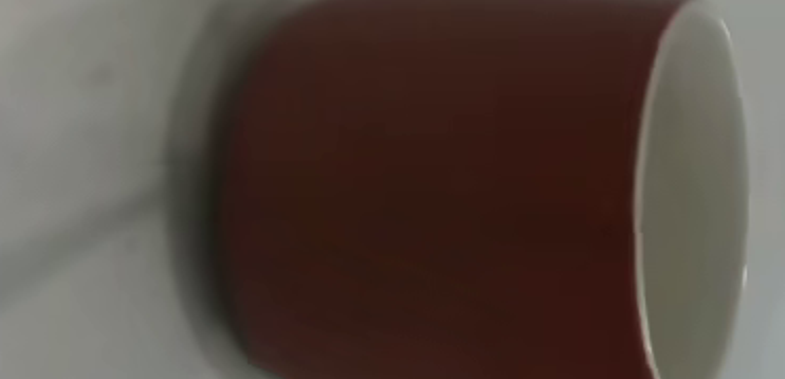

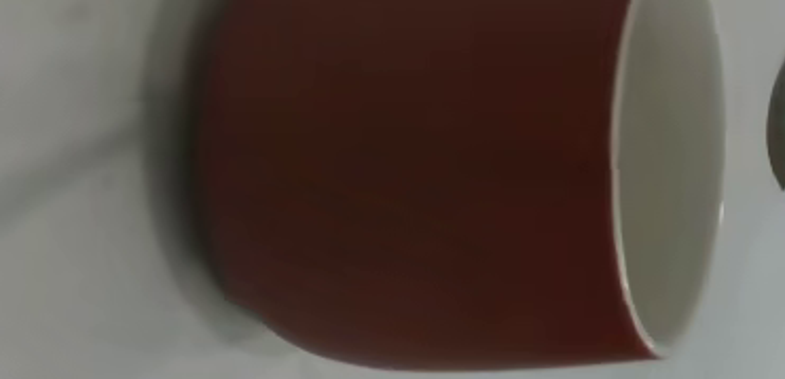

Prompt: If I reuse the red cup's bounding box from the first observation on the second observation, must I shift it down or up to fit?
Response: Up.

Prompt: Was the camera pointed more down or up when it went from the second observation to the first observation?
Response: Up.

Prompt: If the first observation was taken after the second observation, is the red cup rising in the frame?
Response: No.

